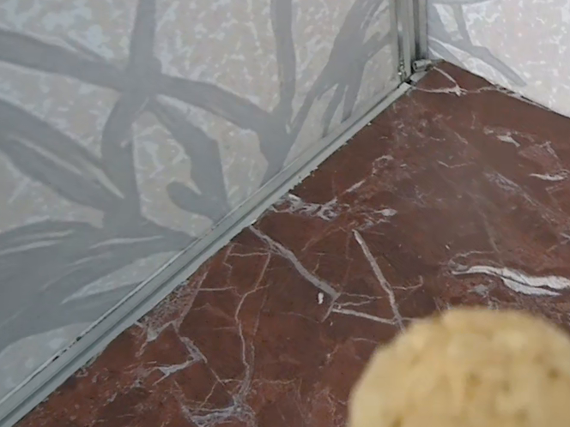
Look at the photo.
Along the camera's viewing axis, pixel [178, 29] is 49 centimeters out.
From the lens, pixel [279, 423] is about 42 centimeters away.
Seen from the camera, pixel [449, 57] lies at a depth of 65 centimeters.
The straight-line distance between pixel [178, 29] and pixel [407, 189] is 22 centimeters.
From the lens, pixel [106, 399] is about 47 centimeters away.
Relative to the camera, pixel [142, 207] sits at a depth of 55 centimeters.
